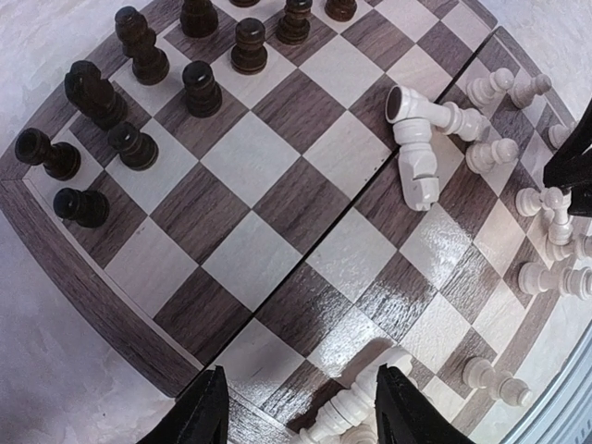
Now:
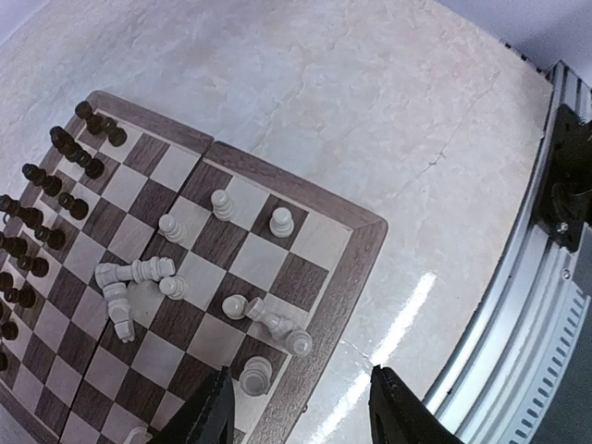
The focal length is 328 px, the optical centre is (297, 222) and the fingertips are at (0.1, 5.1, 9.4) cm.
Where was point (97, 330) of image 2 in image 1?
[355, 182]
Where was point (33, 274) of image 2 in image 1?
[230, 65]
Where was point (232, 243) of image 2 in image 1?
[523, 133]
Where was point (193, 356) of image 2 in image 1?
[479, 249]
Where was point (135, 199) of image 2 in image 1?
[425, 34]
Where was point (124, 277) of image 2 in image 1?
[436, 118]
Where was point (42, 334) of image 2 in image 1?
[223, 167]
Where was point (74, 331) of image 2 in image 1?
[306, 173]
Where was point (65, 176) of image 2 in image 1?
out of view
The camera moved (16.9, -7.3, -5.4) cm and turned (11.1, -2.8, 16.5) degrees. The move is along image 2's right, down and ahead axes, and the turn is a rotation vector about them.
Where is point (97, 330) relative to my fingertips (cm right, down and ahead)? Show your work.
Same point in image 1: (355, 182)
Lens distortion: too large to triangulate
Depth by eye ≈ 19.1 cm
Right of the camera ≈ -13.9 cm
Down from the camera ≈ 7.6 cm
Offset = (right, down, depth) − fingertips = (-13.9, 7.6, 19.1) − (0.1, 5.1, 9.4) = (-14.0, 2.5, 9.7) cm
Between the fingers? no
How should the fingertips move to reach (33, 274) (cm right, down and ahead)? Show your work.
Same point in image 1: (230, 65)
Lens distortion: too large to triangulate
Depth by eye ≈ 19.1 cm
Right of the camera ≈ -20.1 cm
Down from the camera ≈ 4.0 cm
Offset = (right, down, depth) − fingertips = (-20.1, 4.0, 19.1) − (0.1, 5.1, 9.4) = (-20.2, -1.1, 9.7) cm
Between the fingers? no
